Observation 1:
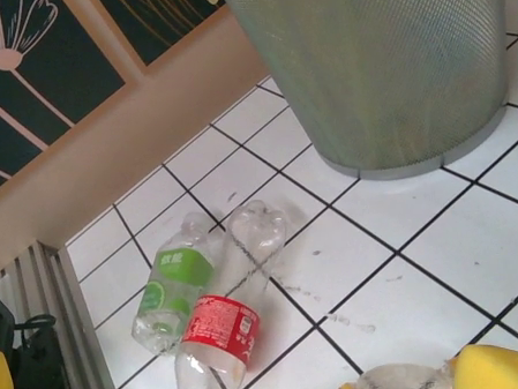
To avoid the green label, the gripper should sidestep right.
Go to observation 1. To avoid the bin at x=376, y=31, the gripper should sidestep left.
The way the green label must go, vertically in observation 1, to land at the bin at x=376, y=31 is up.
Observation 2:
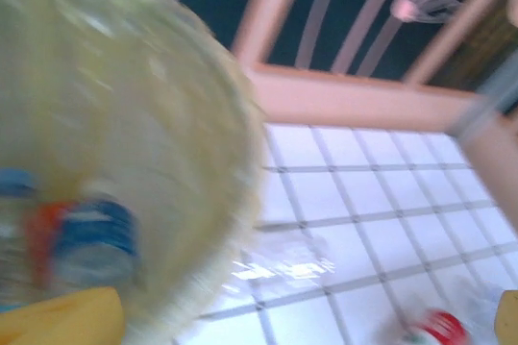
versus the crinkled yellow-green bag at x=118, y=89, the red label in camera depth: farther
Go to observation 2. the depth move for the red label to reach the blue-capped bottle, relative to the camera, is closer
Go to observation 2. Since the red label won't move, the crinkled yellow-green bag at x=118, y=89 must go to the right in the image to meet it.
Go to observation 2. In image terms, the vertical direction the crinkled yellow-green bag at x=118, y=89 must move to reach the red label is down.
